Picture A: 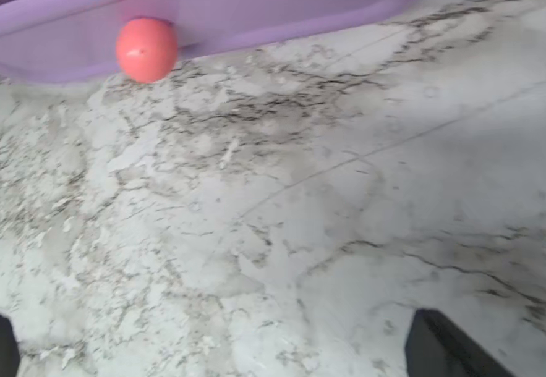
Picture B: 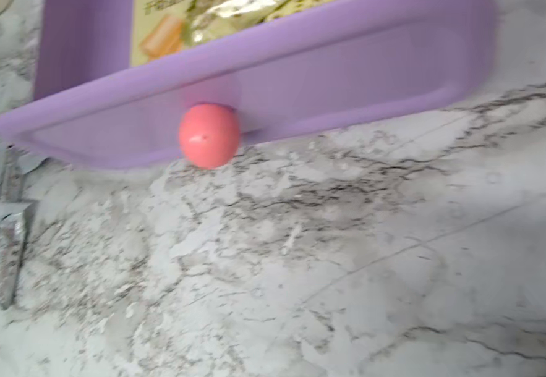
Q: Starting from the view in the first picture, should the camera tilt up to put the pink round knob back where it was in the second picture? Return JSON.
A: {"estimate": "yes"}
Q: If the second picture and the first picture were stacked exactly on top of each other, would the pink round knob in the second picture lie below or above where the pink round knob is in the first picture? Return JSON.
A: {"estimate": "below"}
